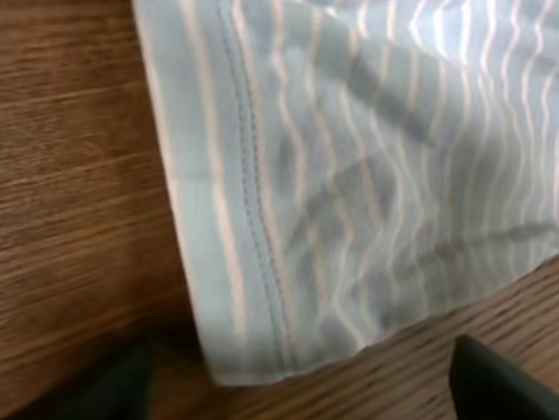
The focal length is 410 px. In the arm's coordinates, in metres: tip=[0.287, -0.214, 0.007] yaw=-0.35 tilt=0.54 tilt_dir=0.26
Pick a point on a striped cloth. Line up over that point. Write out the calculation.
Striped cloth: pixel (426, 132)
Going straight down, the gripper lands at: (266, 319)
Error right in the picture ≈ 0.053 m
Error up in the picture ≈ 0.053 m
Picture right, in the arm's axes = (cos(yaw), sin(yaw)) = (cos(-0.35), sin(-0.35)) = (0.939, -0.343)
Picture up, in the arm's axes = (-sin(yaw), cos(yaw)) = (0.343, 0.939)
Move = error right * picture right + error up * picture up = 0.053 * (0.939, -0.343) + 0.053 * (0.343, 0.939) = (0.068, 0.032) m
Goal = tip + move = (0.287, -0.214) + (0.068, 0.032) = (0.355, -0.182) m
Length of the move = sqrt(0.068^2 + 0.032^2) = 0.075 m
Lined up already (within 0.02 m)? 0.075 >= 0.02, so no
